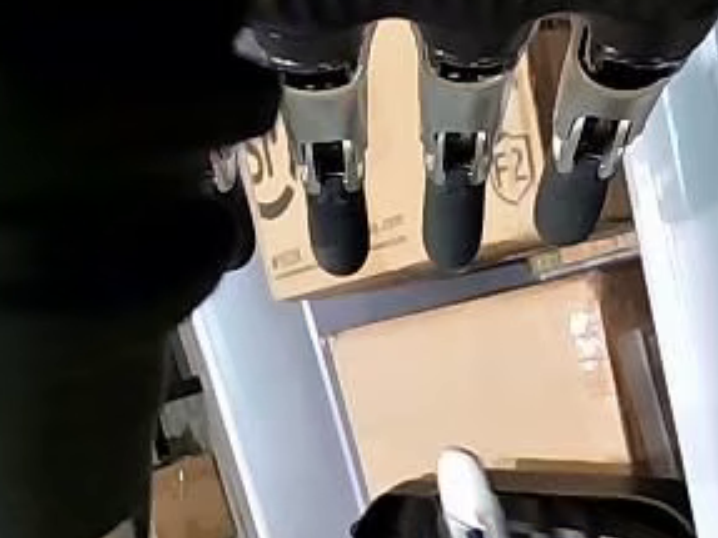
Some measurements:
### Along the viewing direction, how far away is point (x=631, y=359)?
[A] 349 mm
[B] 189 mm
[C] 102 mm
[A]

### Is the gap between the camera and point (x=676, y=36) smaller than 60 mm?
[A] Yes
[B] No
[B]

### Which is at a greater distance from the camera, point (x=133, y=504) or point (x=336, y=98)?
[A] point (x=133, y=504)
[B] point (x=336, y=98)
[B]

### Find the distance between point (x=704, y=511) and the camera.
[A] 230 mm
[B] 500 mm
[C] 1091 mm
[A]

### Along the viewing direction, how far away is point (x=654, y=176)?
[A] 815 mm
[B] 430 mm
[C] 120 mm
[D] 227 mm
[D]

